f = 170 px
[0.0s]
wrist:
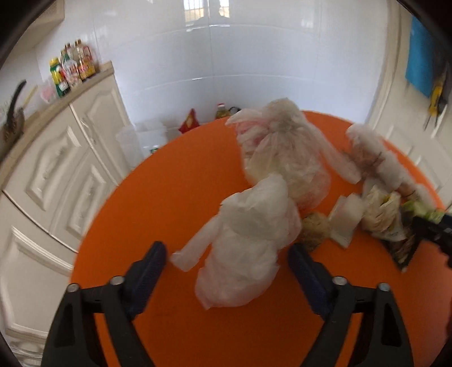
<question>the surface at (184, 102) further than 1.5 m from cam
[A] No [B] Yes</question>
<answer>A</answer>
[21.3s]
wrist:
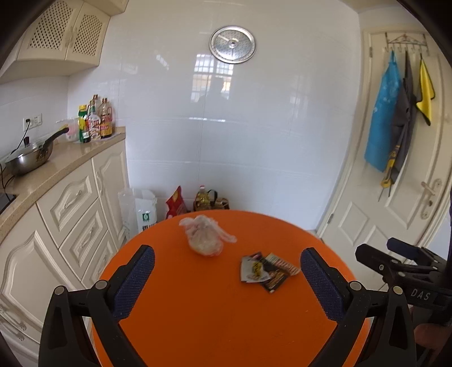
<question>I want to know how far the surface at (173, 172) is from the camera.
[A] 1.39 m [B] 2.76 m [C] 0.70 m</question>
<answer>A</answer>
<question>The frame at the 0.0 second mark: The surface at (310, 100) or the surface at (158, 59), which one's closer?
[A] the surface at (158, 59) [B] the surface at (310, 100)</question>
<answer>A</answer>
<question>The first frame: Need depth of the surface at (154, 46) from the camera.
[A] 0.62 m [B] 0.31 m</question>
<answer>A</answer>
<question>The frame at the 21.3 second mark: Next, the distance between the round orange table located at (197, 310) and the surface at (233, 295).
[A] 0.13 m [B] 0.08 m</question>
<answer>B</answer>
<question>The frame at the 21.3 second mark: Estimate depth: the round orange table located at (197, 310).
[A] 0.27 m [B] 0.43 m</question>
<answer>A</answer>
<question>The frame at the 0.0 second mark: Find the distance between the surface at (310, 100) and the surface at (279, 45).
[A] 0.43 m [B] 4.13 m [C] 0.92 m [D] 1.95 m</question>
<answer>A</answer>
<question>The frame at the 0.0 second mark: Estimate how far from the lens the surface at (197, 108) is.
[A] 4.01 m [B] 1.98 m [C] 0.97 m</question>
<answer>C</answer>
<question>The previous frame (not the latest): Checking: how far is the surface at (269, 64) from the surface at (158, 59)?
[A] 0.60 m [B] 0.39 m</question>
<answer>A</answer>
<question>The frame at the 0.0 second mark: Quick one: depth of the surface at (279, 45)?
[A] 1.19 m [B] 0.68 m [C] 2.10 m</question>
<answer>B</answer>
